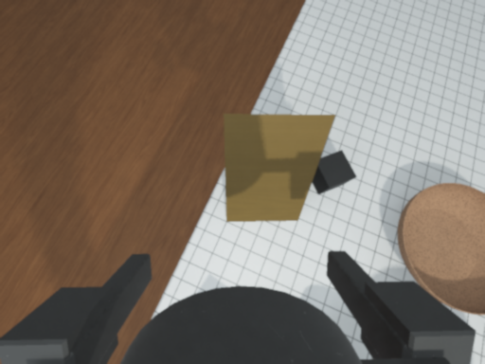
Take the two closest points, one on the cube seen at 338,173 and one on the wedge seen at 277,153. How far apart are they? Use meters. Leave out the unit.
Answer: 0.013
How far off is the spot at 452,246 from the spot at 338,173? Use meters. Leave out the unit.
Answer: 0.144
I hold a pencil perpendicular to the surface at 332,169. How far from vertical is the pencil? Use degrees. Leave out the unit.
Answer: 0
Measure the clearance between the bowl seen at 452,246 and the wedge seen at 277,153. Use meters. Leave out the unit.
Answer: 0.092
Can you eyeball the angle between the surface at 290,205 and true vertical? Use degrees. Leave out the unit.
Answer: 28
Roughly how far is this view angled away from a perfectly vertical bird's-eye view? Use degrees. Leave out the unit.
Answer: 16
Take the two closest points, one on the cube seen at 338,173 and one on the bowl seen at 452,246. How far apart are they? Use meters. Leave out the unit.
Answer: 0.055
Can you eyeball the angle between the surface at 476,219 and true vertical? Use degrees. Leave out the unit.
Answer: 53
